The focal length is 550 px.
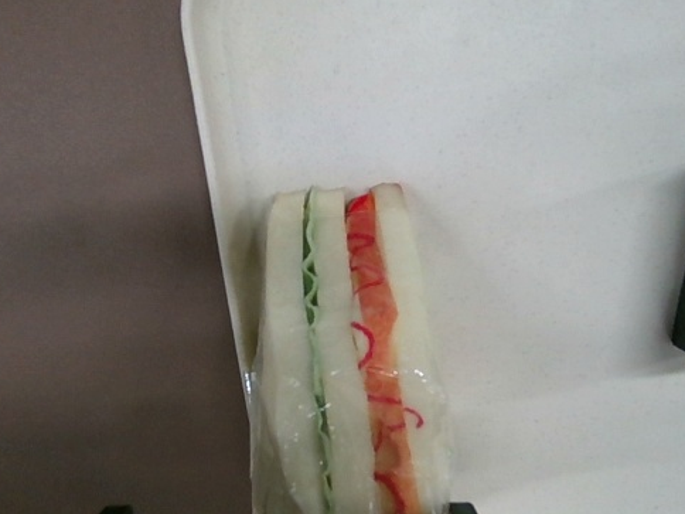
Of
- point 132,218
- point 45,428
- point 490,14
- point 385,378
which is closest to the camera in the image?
point 385,378

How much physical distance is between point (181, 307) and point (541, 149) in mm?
153

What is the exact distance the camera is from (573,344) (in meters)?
0.22

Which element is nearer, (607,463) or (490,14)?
(490,14)

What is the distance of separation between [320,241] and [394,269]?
2.6 cm

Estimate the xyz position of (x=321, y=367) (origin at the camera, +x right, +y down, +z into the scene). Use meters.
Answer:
(-0.006, 0.032, 0.155)

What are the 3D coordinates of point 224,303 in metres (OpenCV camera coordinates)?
(-0.047, 0.019, 0.222)

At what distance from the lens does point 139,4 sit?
0.20m

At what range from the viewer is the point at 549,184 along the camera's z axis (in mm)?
207

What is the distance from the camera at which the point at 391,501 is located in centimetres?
13.9

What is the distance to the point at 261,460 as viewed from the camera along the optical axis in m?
0.15

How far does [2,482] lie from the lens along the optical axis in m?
0.24

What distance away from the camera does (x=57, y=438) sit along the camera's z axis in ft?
0.78

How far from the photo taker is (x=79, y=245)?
21.9 cm

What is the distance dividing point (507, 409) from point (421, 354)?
0.09m

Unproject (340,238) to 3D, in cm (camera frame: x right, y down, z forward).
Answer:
(-0.1, -0.6, 18.4)

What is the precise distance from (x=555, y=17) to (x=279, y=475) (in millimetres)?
177

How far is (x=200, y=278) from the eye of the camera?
220 mm

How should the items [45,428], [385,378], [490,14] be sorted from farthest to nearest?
[45,428]
[490,14]
[385,378]

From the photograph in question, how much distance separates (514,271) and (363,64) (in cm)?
9.6

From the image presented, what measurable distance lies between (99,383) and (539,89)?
0.21 m

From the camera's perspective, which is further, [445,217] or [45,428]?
[45,428]

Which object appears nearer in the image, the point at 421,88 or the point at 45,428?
the point at 421,88
